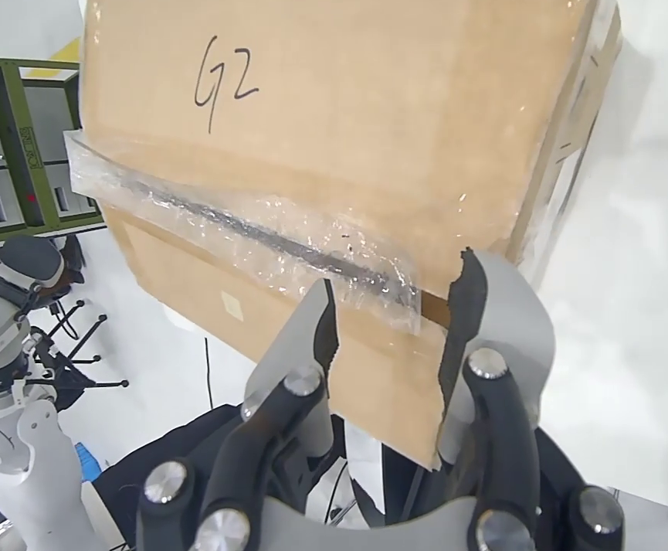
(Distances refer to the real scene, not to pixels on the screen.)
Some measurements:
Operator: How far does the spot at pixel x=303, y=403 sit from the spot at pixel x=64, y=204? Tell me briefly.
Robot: approx 213.2 centimeters
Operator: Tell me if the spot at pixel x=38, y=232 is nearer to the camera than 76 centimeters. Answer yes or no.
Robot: No.
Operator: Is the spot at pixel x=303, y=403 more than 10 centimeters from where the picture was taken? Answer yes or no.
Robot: No.
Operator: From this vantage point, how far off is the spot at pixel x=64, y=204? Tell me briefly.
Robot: 178.5 centimeters.
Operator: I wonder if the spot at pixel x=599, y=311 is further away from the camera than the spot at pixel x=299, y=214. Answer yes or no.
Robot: Yes.
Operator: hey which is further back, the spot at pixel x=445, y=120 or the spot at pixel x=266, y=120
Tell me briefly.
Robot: The spot at pixel x=266, y=120, I'd say.
